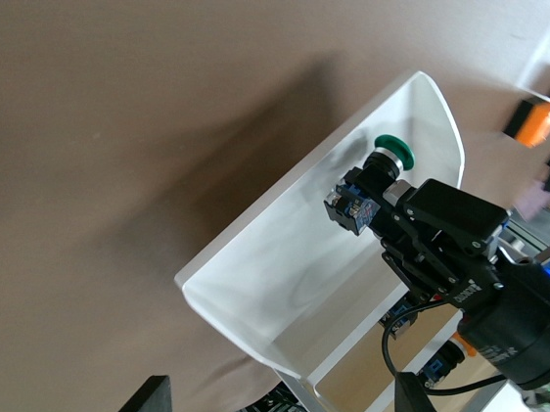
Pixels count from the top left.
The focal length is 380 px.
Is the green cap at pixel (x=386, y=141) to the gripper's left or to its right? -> right
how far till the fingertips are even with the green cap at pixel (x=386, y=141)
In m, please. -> 0.150
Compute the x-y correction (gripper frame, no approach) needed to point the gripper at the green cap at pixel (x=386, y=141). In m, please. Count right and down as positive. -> 0.071, -0.128
